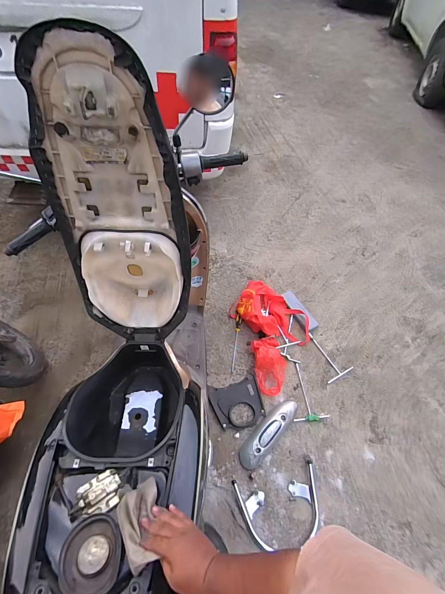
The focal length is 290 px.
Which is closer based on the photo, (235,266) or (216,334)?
(216,334)

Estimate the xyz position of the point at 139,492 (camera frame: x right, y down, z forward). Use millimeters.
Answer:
(-177, 419, 613)

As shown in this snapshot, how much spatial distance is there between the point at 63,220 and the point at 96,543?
687 mm

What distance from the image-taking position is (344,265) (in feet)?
6.271

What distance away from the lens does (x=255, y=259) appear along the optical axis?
1947 millimetres

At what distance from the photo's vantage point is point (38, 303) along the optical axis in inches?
66.82

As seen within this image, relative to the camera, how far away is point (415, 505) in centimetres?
122.5

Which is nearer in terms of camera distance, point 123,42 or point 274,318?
point 123,42

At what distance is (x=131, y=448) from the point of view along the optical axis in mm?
833

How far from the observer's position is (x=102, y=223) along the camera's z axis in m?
0.688

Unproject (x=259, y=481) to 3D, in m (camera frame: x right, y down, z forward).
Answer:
(0.159, 0.799, 1.239)

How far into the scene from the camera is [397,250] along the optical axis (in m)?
1.954

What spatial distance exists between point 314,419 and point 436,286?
1193 millimetres

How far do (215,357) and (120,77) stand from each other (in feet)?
4.194

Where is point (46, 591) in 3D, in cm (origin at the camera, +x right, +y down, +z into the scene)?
(-31.5, 52.8, 51.3)

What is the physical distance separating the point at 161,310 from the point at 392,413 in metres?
1.268

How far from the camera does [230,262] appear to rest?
192.5 centimetres

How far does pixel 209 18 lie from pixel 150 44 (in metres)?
0.267

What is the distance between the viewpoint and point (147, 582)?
0.524 meters

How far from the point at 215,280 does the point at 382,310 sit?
1030mm

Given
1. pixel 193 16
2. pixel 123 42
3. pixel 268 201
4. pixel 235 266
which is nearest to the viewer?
pixel 123 42

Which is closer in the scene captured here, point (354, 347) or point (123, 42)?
point (123, 42)

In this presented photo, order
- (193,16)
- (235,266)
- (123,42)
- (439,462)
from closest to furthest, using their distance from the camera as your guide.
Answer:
1. (123,42)
2. (193,16)
3. (439,462)
4. (235,266)
